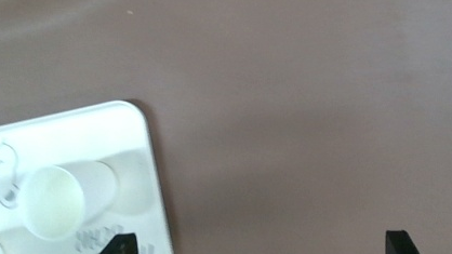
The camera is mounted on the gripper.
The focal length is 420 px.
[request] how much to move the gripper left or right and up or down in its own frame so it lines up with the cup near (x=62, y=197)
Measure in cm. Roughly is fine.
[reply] left: 23, down: 9
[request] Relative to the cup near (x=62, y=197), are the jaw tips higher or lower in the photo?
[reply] lower
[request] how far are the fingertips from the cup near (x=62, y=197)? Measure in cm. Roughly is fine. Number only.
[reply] 37
